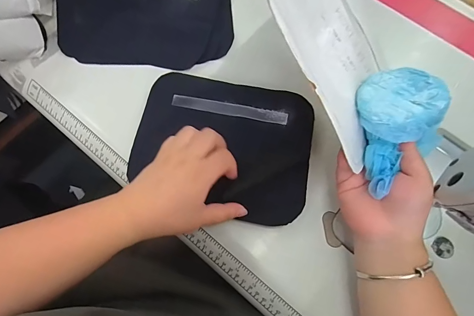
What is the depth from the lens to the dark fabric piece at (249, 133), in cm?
37.7
